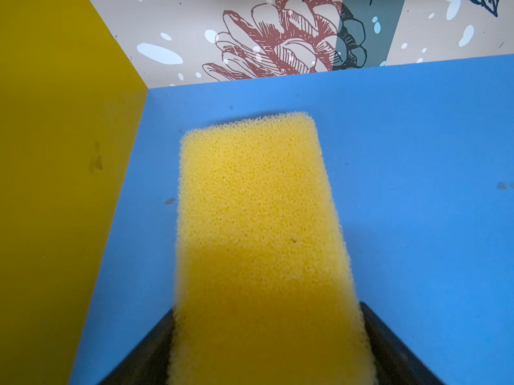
Looking through the gripper camera, what's the vertical distance between the gripper's aim line and the blue board at 428,201? Answer: up by 30 mm
Relative to my gripper, is the blue board at 428,201 on the left or the right? Answer: right
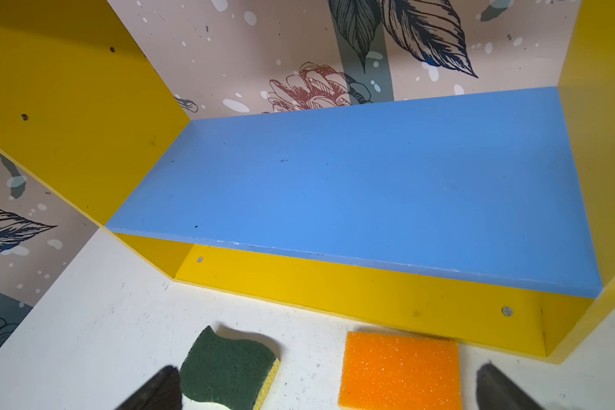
Relative to my gripper, is the orange-topped sponge at 402,379 on the left or the right? Answer: right
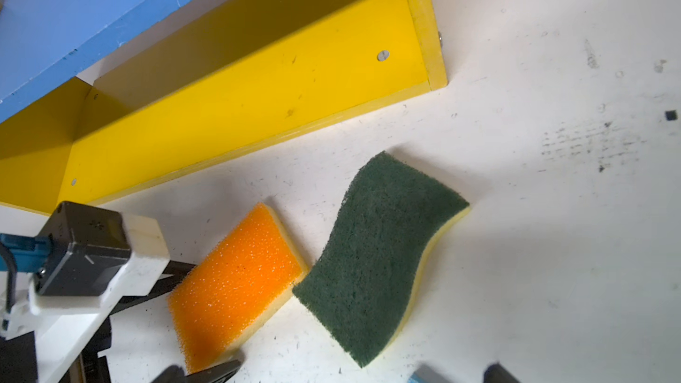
Relative to my gripper, is the wavy dark-green sponge at 377,254 on the left or the right? Answer: right
